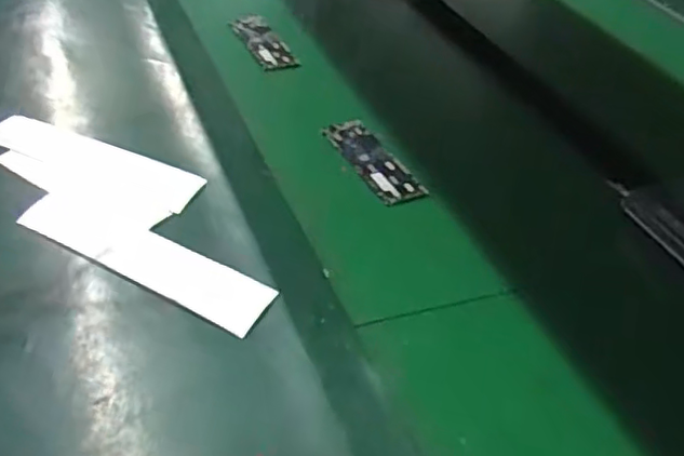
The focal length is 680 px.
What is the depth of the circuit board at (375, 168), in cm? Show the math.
Endpoints: (333, 124), (409, 202)
Real size ≈ 10.2 cm
Apparent size = √((409 − 333)² + (202 − 124)²) = 109 px
Distance from the camera = focal length × real size ÷ apparent size = 680 × 10.2 ÷ 109 = 63.6 cm
